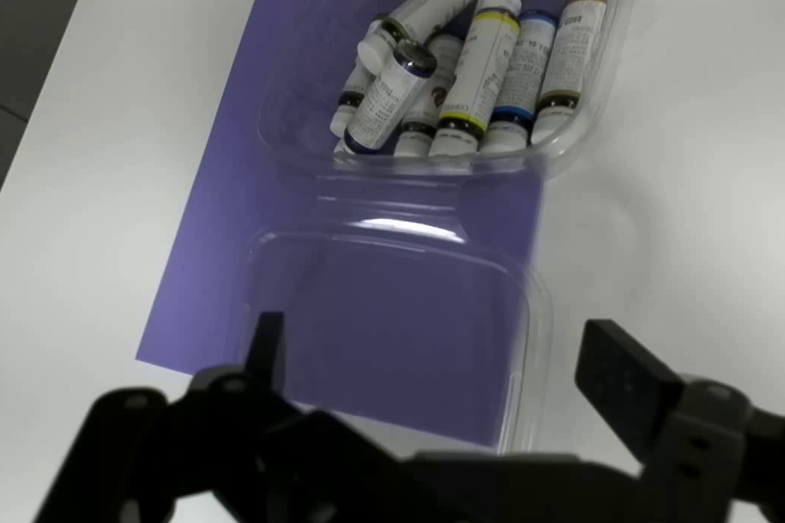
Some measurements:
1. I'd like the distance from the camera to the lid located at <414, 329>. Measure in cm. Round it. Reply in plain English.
The lid located at <414, 329> appears at a camera distance of 29 cm.
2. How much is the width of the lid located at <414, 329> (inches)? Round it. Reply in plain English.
The lid located at <414, 329> is approximately 5 in in width.
